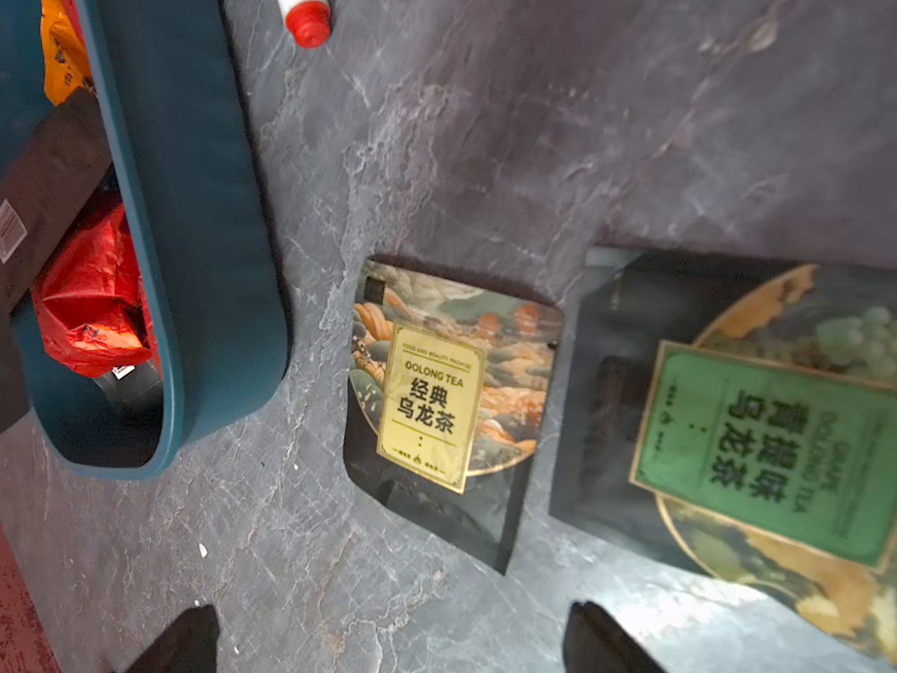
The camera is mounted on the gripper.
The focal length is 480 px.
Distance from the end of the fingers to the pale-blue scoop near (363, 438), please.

no pale-blue scoop in view

Locate the green-label sachet with one point.

(803, 448)

For a student exercise: find the displacement, in the gripper frame, from the fingertips to the yellow-label sachet near (448, 402).

right: 2.1 centimeters, up: 0.1 centimeters, forward: 8.2 centimeters

